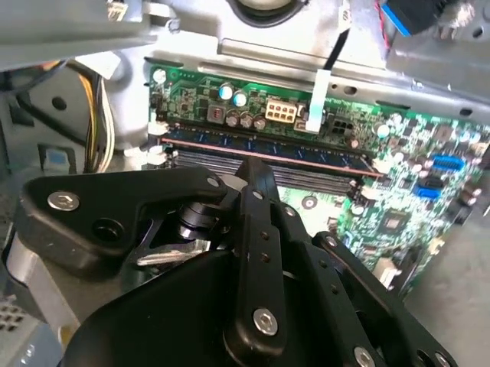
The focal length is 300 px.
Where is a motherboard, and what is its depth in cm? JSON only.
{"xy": [385, 177], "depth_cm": 20.3}
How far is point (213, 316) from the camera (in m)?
0.067
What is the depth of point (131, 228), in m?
0.072
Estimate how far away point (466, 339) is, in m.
0.219
